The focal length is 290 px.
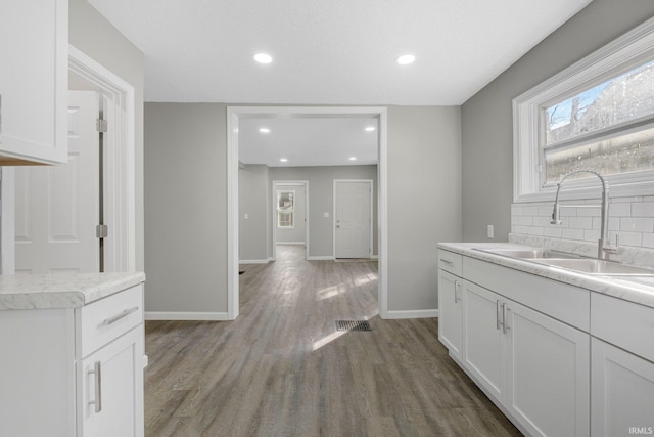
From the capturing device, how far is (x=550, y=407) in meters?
1.23

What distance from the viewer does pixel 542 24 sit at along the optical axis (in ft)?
6.18

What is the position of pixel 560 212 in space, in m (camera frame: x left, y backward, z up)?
(-1.53, -1.93, 0.04)

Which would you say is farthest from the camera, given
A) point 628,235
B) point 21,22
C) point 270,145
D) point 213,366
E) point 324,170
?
point 324,170

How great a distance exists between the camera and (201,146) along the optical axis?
3166 mm

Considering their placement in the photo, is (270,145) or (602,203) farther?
(270,145)

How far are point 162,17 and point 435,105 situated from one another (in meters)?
2.65

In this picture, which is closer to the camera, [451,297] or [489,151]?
[451,297]

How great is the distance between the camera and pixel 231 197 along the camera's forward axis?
10.5ft

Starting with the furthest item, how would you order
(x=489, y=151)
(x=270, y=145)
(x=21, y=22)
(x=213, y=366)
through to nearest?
1. (x=270, y=145)
2. (x=489, y=151)
3. (x=213, y=366)
4. (x=21, y=22)

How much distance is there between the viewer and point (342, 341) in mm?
2645

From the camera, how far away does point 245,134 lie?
15.3 ft

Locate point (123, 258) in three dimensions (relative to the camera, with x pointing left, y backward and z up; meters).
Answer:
(1.41, -2.04, -0.28)

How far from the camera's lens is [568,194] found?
187 centimetres

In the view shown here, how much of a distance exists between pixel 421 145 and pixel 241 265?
5.06 metres

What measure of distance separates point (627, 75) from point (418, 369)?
2.21 meters

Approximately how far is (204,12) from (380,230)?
96.7 inches

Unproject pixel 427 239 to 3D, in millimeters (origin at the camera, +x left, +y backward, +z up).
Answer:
(-1129, -3301, -241)

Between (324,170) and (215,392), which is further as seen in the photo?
(324,170)

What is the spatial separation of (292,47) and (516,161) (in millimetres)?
1947

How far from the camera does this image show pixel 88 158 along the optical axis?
76.9 inches

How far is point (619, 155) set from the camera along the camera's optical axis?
166 centimetres

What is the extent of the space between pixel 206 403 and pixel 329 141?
4.21 meters
